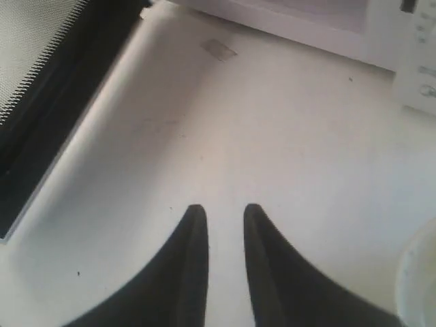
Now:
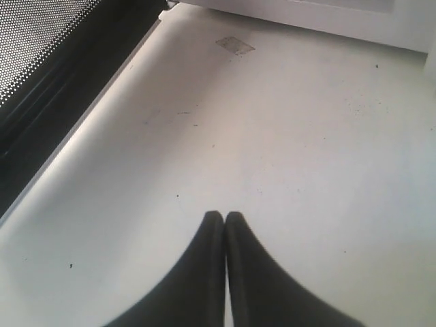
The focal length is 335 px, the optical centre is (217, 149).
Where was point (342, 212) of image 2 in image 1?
[313, 223]
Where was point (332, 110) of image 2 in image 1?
[308, 124]
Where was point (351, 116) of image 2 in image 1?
[324, 130]
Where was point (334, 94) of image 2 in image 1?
[310, 107]
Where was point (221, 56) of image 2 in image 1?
[205, 62]
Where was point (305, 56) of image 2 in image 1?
[285, 65]
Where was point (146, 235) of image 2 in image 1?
[142, 244]
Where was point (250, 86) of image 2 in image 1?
[233, 96]
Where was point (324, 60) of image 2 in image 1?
[302, 70]
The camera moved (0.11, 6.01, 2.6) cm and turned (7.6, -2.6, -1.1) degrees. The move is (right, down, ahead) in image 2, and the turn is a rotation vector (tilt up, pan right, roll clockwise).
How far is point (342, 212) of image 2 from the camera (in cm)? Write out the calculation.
In image 1: (313, 223)
Lens distortion: small
Without the rotation = (313, 223) rotated by (-7.6, 2.6, 1.1) degrees = (332, 275)
Shift in y = 275 - 212 = 63 px
Pixels from centre = 275 - 149 = 126 px
Depth = (focal length × move down - pixels from centre × move ahead) / shift = (335 × 6.01 - 126 × 2.6) / 63 = (2013.35 - 327.6) / 63 = 1685.75 / 63 = 26.8 cm
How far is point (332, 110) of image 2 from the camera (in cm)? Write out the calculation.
In image 1: (308, 124)
Lens distortion: small
Without the rotation = (308, 124) rotated by (-7.6, 2.6, 1.1) degrees = (325, 170)
Shift in y = 170 - 110 = 60 px
Pixels from centre = 170 - 149 = 21 px
Depth = (focal length × move down - pixels from centre × move ahead) / shift = (335 × 6.01 - 21 × 2.6) / 60 = (2013.35 - 54.6) / 60 = 1958.75 / 60 = 32.6 cm
